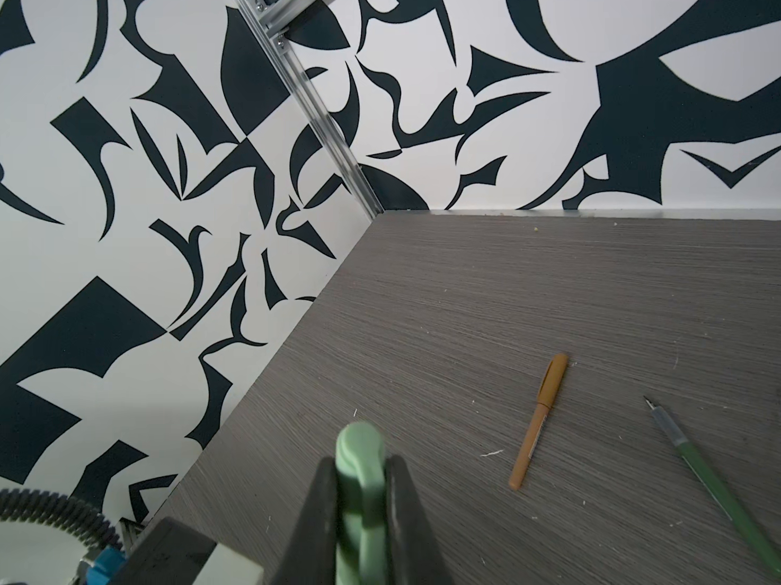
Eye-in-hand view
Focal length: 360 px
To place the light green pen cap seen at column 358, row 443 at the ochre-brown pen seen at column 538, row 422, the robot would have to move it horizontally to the right in the image.
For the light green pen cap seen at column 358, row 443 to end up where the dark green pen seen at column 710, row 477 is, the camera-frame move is 10.3 in right, 4.1 in down and 7.0 in forward.
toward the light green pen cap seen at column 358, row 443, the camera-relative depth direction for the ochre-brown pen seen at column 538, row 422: closer
